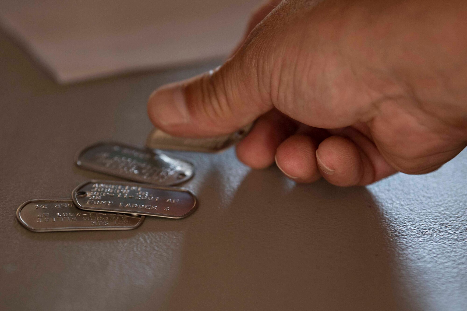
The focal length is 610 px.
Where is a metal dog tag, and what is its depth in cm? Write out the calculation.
Position in the image: (70, 217)
Edges: (16, 213), (140, 223)
Apparent size = sqrt((140 - 16)^2 + (223 - 213)^2) = 124 px
Real size ≈ 5.0 cm
Distance from the camera = focal length * real size / apparent size = 610 * 5.0 / 124 = 24.6 cm
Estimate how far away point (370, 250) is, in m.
0.239
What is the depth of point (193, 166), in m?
0.289
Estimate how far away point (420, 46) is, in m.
0.219
